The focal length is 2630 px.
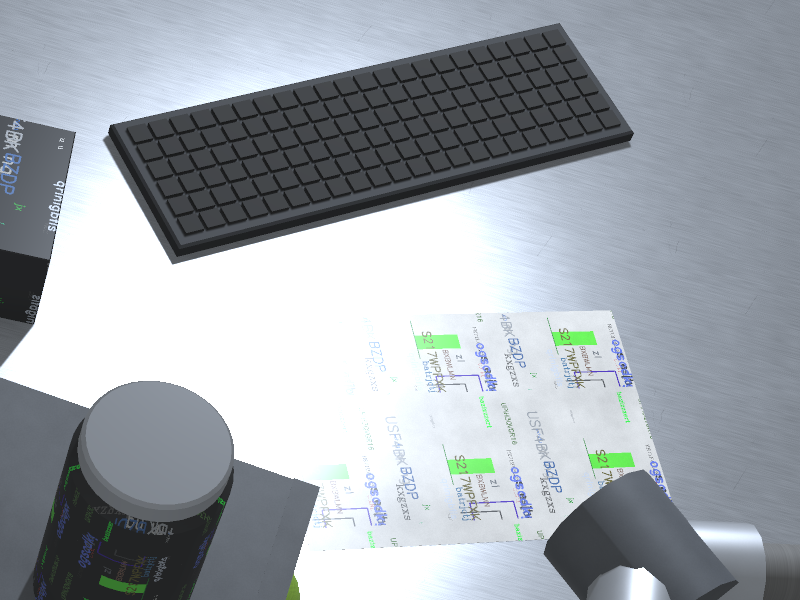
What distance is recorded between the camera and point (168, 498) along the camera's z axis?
4.285 feet

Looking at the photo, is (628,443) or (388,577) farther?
(628,443)

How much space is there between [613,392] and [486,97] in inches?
11.58

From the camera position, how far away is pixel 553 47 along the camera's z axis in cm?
226.8

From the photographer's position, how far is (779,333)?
215.4 cm

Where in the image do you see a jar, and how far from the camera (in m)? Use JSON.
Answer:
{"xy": [137, 497], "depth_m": 1.302}

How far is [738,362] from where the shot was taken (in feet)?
6.97

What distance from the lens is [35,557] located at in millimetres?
1438

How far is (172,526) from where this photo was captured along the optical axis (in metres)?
1.32

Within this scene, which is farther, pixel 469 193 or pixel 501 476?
pixel 469 193

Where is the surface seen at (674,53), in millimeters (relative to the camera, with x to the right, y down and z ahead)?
(243, -218, 2323)

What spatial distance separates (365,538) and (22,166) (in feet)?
1.23

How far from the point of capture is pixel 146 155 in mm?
2071

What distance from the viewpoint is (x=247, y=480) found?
150.5 centimetres

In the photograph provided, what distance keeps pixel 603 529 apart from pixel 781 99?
31.85 inches

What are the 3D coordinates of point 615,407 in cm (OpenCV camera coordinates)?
(16.9, 8.4, 206.2)

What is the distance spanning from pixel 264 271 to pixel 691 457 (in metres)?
0.36

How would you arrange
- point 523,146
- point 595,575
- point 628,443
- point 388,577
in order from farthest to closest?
point 523,146, point 628,443, point 388,577, point 595,575
